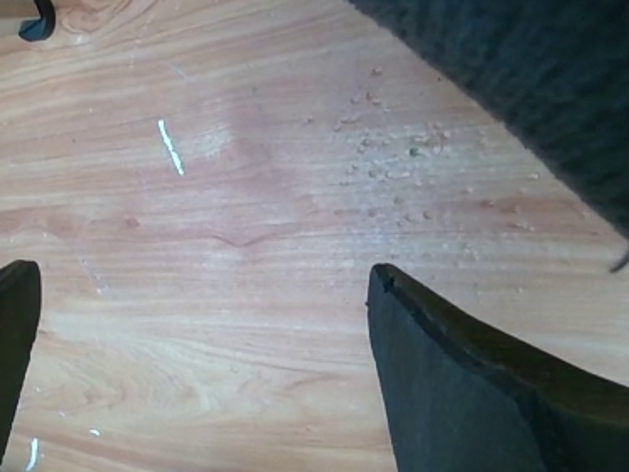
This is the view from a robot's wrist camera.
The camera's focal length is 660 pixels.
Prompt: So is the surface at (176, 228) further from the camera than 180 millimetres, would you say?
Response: yes

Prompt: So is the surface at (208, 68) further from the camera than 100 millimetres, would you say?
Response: yes

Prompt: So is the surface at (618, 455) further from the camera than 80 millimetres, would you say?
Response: no

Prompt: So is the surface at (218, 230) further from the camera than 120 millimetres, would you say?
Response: yes

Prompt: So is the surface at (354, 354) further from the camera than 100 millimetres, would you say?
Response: yes

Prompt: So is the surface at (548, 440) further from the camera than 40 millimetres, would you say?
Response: yes

